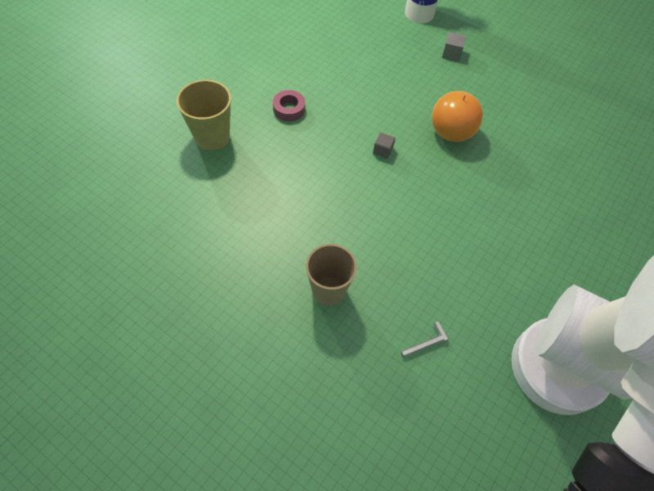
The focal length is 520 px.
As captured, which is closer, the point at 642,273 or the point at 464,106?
the point at 642,273

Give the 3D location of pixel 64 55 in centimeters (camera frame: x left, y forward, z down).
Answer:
(48.3, 95.7, -35.0)

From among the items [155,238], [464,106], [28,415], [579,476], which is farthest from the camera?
[464,106]

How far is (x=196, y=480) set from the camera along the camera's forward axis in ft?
2.029

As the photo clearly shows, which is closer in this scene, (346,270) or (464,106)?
(346,270)

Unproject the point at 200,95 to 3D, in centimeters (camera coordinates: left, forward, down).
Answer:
(20.4, 83.7, -24.2)

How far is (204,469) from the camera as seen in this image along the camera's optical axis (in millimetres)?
625

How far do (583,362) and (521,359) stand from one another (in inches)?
4.20

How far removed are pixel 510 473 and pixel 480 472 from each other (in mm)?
38

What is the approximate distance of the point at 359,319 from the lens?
2.387 feet

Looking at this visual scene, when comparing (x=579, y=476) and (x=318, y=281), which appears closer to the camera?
(x=579, y=476)

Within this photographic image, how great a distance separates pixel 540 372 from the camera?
66.6 cm

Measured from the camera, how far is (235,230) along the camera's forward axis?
2.591 ft

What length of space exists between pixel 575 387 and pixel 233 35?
2.756ft

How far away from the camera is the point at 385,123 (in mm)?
908

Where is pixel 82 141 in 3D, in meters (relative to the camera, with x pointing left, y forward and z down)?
(0.404, 0.860, -0.171)

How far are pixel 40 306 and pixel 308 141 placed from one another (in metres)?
0.478

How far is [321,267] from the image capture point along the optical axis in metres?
0.730

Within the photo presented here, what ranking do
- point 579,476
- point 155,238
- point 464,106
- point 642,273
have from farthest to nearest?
point 464,106 > point 155,238 > point 642,273 > point 579,476

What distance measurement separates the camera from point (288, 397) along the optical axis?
0.671 m

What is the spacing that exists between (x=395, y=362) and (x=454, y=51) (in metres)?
0.610

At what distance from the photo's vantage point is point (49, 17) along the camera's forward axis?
3.296 ft

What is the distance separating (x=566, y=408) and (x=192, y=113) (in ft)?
2.285
